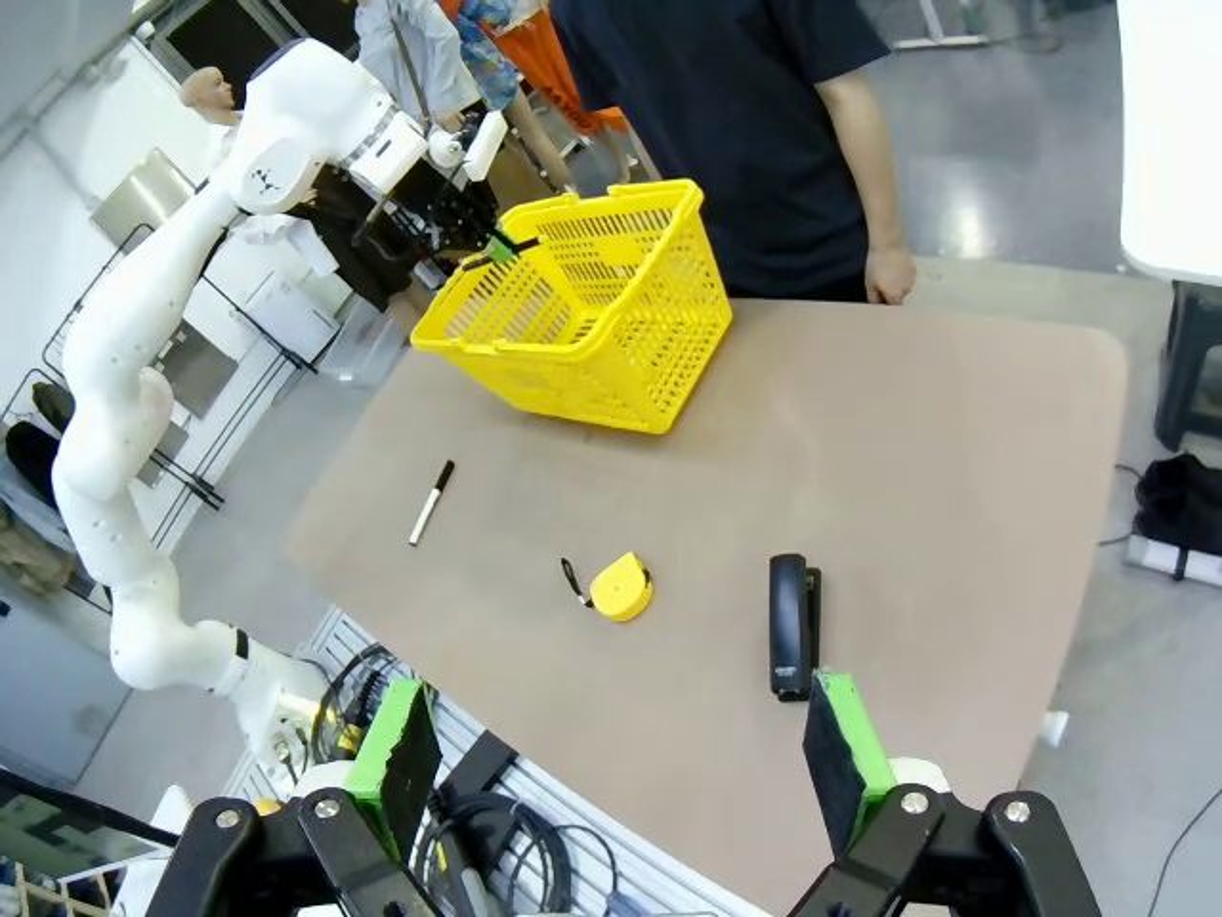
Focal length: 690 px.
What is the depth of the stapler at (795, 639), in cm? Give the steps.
True size ≈ 11.8 cm
Edges: (795, 554), (795, 700)
Size in pixels = 700 − 554 = 146 px
Distance from the camera = focal length × true size ÷ size in pixels = 690 × 11.8 ÷ 146 = 55.8 cm
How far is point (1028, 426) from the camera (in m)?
0.547
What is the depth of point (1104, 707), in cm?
109.0
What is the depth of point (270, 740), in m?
0.956
